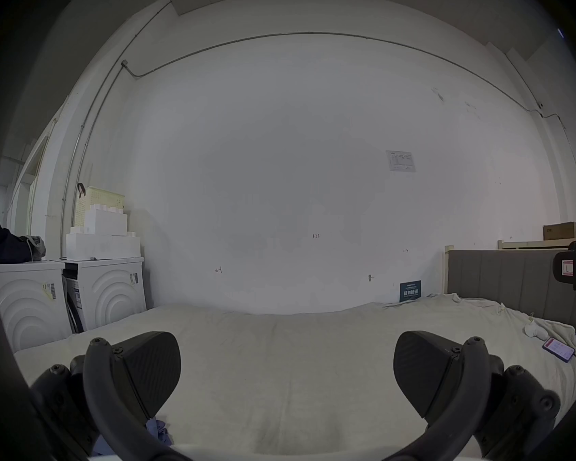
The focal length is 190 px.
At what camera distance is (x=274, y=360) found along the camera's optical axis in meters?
0.552

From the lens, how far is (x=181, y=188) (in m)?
1.280

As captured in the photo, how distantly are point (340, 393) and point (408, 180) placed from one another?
4.354 ft

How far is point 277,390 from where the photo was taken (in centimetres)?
39.5

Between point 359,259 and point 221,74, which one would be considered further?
point 221,74

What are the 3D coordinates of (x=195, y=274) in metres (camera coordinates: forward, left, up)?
(1.215, 0.644, -0.298)

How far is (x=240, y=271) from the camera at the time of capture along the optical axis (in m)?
1.194

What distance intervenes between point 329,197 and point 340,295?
62.2 cm

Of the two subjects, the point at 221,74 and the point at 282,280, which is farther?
the point at 221,74

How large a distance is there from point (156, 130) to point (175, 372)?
2.000 m

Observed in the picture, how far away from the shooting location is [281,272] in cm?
117.5

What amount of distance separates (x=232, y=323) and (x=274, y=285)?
0.365 metres

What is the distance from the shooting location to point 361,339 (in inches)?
25.79

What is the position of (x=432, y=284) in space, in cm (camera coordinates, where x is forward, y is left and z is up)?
(109.1, -103.5, -37.6)

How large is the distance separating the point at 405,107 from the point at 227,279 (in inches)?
76.25

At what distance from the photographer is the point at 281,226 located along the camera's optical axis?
3.949 ft

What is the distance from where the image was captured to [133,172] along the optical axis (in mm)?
1340

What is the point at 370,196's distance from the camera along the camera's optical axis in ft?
3.879

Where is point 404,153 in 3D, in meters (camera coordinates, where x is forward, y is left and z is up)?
(1.188, -0.855, 0.572)

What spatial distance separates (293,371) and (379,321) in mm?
532

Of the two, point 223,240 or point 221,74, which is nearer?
point 223,240
